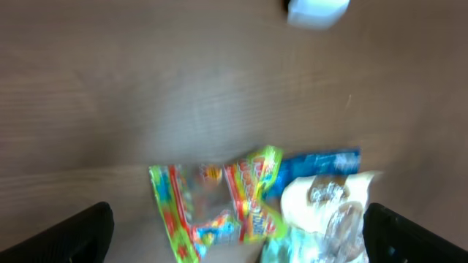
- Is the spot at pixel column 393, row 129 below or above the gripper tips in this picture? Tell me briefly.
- In the picture, the spot at pixel column 393, row 129 is above the gripper tips.
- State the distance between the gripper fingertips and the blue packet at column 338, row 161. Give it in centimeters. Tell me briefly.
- About 33.3 centimetres straight-line.
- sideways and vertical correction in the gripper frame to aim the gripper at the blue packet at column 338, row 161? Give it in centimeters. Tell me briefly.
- The gripper should go 16.8 centimetres right and 13.9 centimetres down.
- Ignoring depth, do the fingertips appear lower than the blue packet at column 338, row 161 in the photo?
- Yes.
